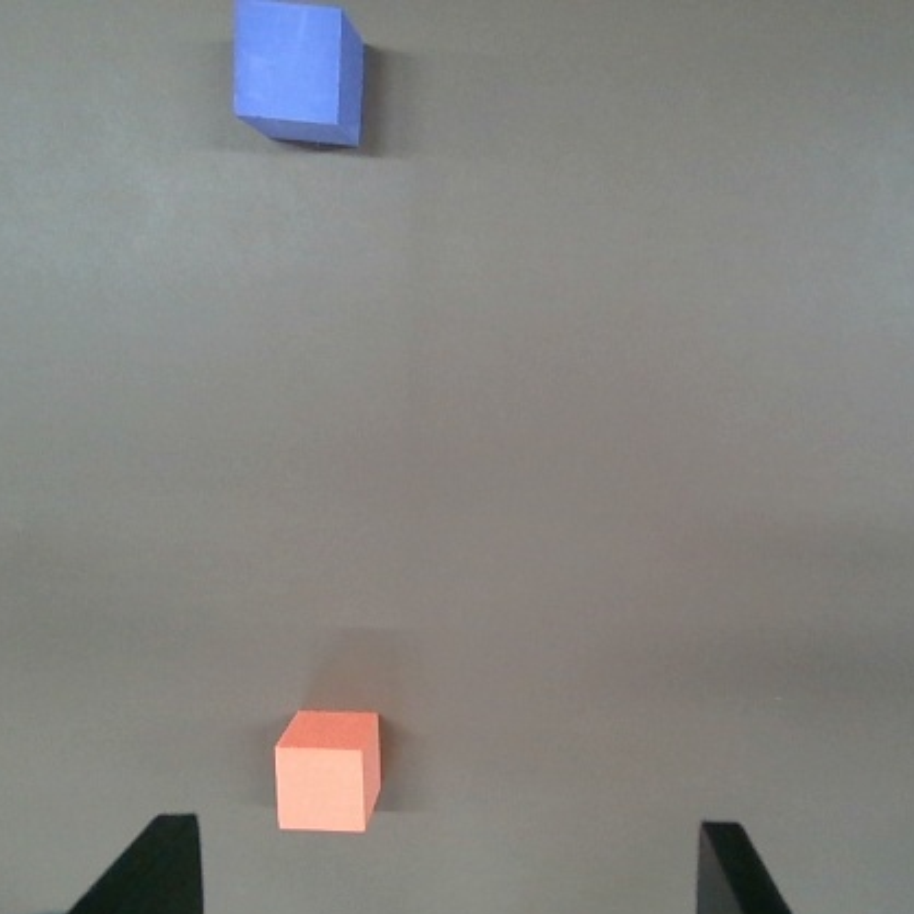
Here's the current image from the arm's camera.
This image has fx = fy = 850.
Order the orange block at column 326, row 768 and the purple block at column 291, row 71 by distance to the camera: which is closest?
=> The purple block is closer.
